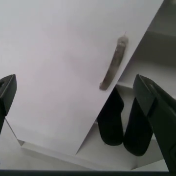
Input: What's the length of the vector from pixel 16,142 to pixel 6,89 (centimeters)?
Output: 70.7 centimeters
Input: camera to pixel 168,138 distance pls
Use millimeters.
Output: 90 millimeters
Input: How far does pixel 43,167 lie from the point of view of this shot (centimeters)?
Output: 66.1 centimeters
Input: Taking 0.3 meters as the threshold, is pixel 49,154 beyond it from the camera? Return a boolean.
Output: true
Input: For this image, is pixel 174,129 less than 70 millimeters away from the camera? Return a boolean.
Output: false
